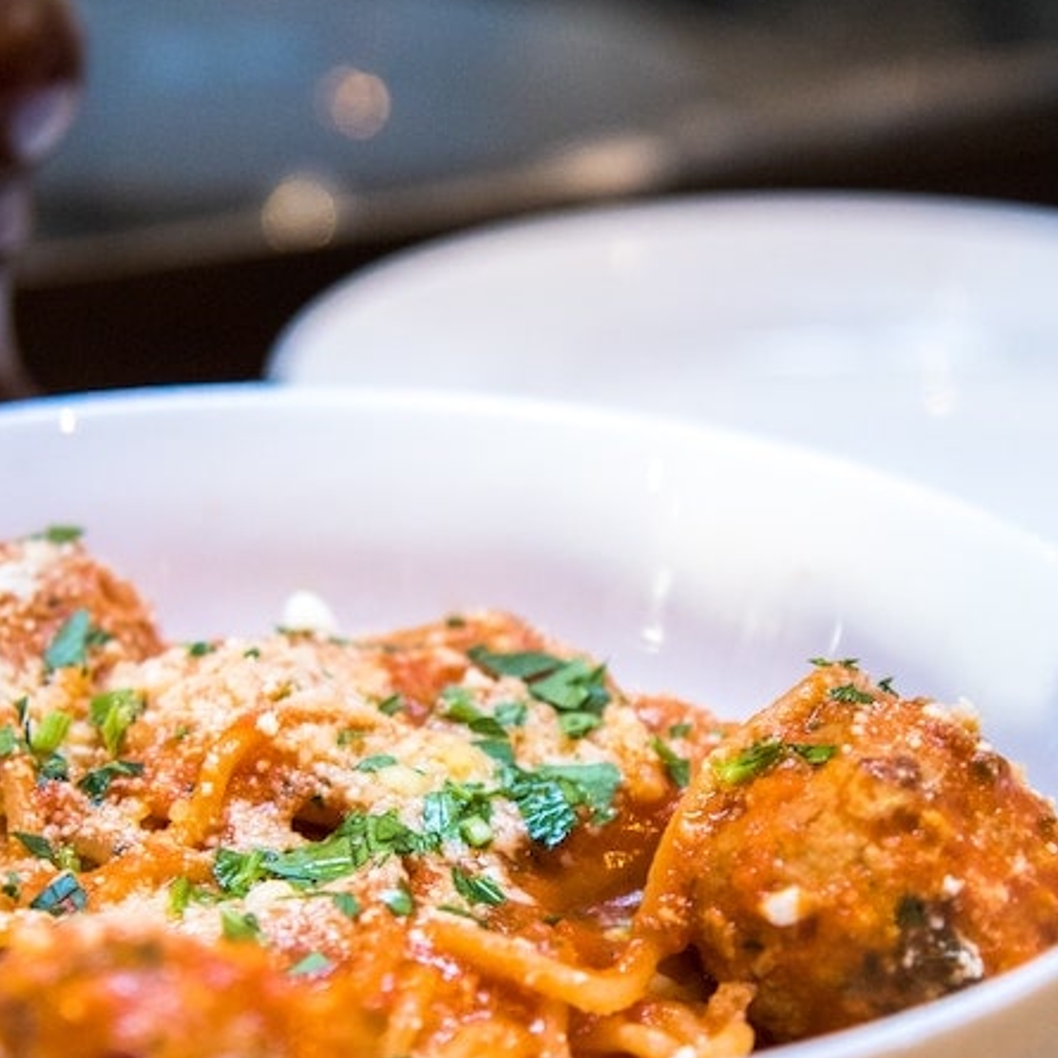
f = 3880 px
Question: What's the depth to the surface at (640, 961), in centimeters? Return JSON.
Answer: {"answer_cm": 45.1}

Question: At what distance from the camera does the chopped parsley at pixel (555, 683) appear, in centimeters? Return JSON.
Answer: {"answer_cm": 51.8}

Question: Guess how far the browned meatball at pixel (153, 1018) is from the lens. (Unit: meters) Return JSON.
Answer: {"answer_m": 0.392}

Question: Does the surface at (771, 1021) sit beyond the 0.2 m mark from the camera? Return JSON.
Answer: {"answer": true}

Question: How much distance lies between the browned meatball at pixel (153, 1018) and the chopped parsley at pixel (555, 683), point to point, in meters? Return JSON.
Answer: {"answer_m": 0.136}

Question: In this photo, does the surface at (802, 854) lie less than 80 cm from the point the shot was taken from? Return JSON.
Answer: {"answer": true}

